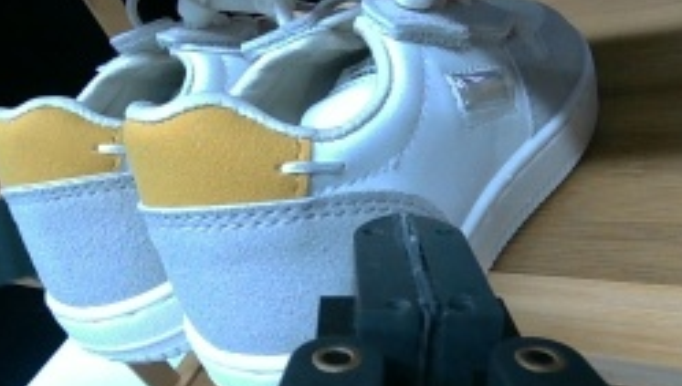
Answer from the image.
<question>Report the depth value at the spot at <138, 277>. Tell me briefly.</question>
<answer>Close to 165 millimeters.</answer>
<question>Where along the depth axis is the spot at <466, 26>, counting from the camera? Tell me briefly.</question>
<answer>144 millimeters.</answer>
<question>Work out how far the spot at <445, 209> is from the spot at <466, 26>. Tell me briefly.</question>
<answer>Close to 48 millimeters.</answer>
<question>is the spot at <466, 318> further away than 100 millimeters from cam
True or false?</question>
<answer>False</answer>
<question>Please compute the straight-line distance between the spot at <187, 176> and the spot at <138, 277>. Tell me briefly.</question>
<answer>Straight line: 68 millimeters.</answer>
